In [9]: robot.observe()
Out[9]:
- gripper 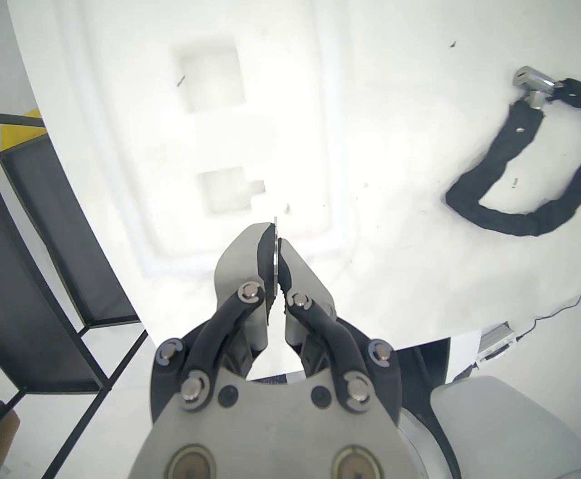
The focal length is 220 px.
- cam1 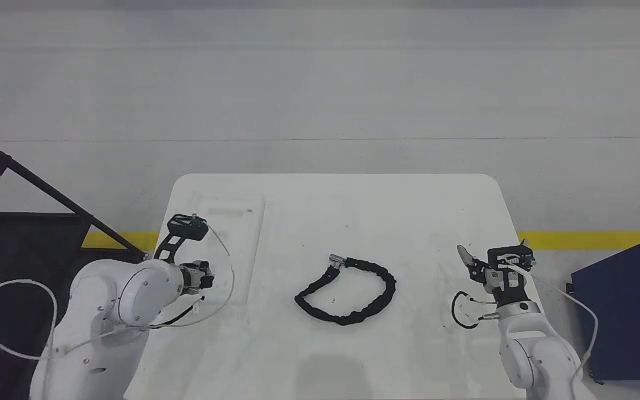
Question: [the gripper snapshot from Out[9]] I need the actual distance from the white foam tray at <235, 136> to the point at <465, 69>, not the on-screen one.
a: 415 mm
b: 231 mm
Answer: b

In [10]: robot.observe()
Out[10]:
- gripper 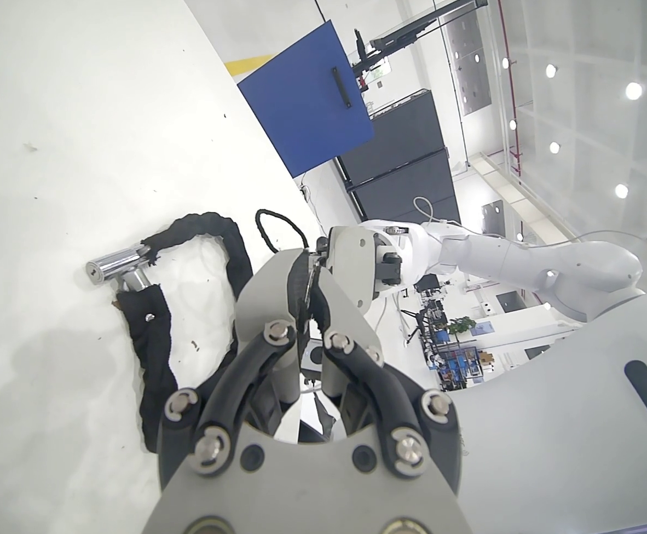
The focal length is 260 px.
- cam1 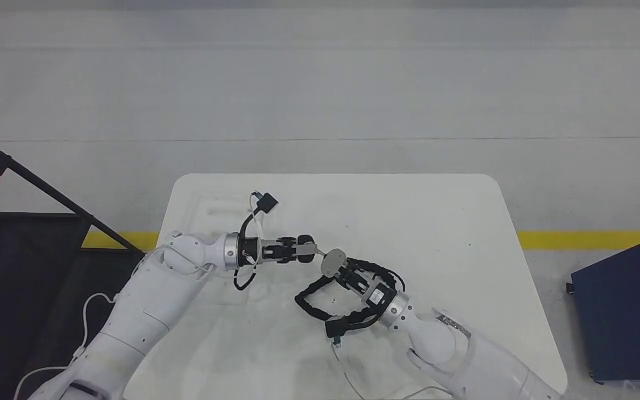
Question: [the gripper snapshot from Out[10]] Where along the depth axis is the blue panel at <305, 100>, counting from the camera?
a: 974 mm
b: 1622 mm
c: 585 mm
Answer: a

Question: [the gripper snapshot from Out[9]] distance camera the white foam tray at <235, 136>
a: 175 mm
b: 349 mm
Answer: a

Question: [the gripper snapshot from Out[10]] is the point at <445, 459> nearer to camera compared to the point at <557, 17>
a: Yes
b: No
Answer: a

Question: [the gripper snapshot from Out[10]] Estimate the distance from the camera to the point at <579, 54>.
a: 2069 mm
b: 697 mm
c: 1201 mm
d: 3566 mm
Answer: d

